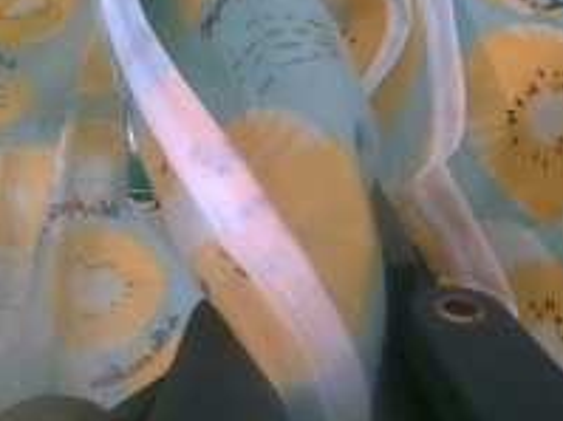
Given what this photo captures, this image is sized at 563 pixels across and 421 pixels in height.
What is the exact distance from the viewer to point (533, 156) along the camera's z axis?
0.162 m

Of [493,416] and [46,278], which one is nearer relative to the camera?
[493,416]

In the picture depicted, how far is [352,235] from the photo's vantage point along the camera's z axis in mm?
78

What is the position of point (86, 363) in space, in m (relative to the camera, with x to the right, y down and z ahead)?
(-0.059, 0.046, 0.184)

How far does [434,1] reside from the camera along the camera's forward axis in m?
0.127

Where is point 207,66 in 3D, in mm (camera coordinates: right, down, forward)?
(-12, -23, 95)

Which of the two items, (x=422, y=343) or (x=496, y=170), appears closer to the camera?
(x=422, y=343)

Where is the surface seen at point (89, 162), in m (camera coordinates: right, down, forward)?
(-0.068, -0.017, 0.213)

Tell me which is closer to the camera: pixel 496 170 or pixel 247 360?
pixel 247 360

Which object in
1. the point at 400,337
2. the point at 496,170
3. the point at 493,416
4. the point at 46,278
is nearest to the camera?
the point at 493,416

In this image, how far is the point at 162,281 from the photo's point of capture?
0.190 metres

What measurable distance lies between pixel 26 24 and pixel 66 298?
9.8 centimetres

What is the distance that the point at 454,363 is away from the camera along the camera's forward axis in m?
0.063

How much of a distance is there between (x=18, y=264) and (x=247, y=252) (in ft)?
0.516

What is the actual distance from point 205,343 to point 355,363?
1.7cm

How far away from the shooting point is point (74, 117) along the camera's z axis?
217 millimetres

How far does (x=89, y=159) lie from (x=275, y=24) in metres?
0.139

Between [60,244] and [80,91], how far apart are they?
0.056 meters

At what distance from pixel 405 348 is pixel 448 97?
64mm

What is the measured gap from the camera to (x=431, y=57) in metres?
0.123

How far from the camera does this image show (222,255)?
0.072 m

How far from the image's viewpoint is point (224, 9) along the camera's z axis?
0.098 metres

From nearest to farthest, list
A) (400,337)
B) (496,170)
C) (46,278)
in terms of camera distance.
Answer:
(400,337), (496,170), (46,278)
